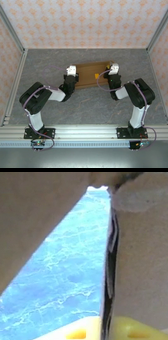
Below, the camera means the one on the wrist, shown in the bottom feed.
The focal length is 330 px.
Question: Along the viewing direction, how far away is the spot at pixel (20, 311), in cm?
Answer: about 28.7 centimeters

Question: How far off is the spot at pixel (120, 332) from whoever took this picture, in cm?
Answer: about 8.3 centimeters

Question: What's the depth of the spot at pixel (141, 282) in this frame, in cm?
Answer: about 8.9 centimeters

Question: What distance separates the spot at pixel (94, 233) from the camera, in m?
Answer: about 0.358 meters

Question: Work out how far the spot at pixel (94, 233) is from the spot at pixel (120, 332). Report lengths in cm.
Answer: about 27.8 centimeters

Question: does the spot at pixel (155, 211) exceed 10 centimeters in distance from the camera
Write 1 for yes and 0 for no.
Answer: 0

